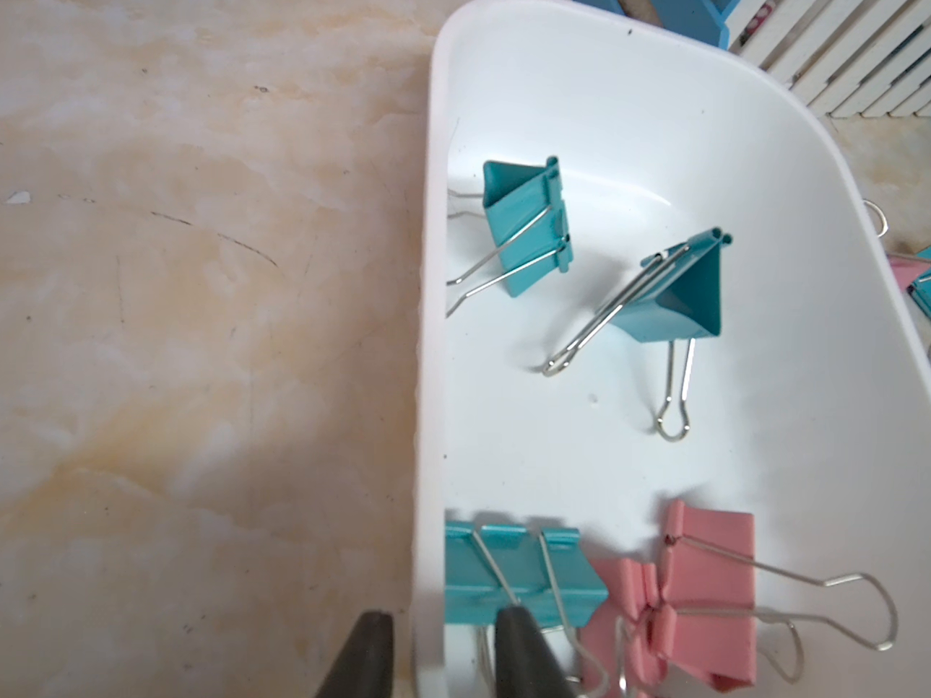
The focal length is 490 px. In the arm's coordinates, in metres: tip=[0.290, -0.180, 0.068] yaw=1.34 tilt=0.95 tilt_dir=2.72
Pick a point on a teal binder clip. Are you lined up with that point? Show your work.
Teal binder clip: at (526, 210)
Spot straight below the gripper: (435, 637)
Error right in the picture ≈ 0.035 m
Error up in the picture ≈ 0.120 m
Picture right, in the arm's axes = (cos(yaw), sin(yaw)) = (cos(1.34), sin(1.34)) = (0.229, 0.973)
Picture up, in the arm's axes = (-sin(yaw), cos(yaw)) = (-0.973, 0.229)
Move = error right × picture right + error up × picture up = 0.035 × (0.229, 0.973) + 0.120 × (-0.973, 0.229) = (-0.109, 0.062) m
New position = tip + move = (0.290, -0.180) + (-0.109, 0.062) = (0.181, -0.118) m
Distance to move = √((-0.109)² + 0.062²) = 0.125 m
Lined up (within 0.02 m)? 0.125 ≥ 0.02, so no
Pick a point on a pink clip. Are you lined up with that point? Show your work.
Pink clip: at (708, 643)
Spot straight below the gripper: (435, 637)
Error right in the picture ≈ 0.094 m
Error up in the picture ≈ -0.004 m
Picture right, in the arm's axes = (cos(yaw), sin(yaw)) = (cos(1.34), sin(1.34)) = (0.229, 0.973)
Picture up, in the arm's axes = (-sin(yaw), cos(yaw)) = (-0.973, 0.229)
Move = error right × picture right + error up × picture up = 0.094 × (0.229, 0.973) + (-0.004) × (-0.973, 0.229) = (0.025, 0.091) m
New position = tip + move = (0.290, -0.180) + (0.025, 0.091) = (0.315, -0.089) m
Distance to move = √(0.025² + 0.091²) = 0.094 m
Lined up (within 0.02 m)? 0.094 ≥ 0.02, so no
